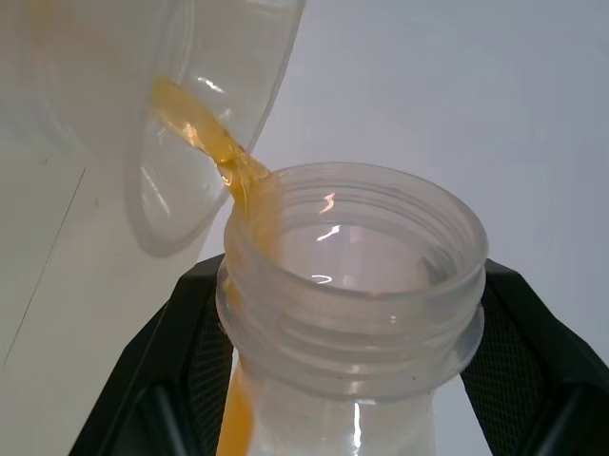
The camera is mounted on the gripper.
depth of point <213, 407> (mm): 70
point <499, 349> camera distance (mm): 72
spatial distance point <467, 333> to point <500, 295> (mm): 11
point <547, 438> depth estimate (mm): 62
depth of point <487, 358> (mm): 75
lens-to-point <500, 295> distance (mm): 73
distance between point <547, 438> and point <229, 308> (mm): 60
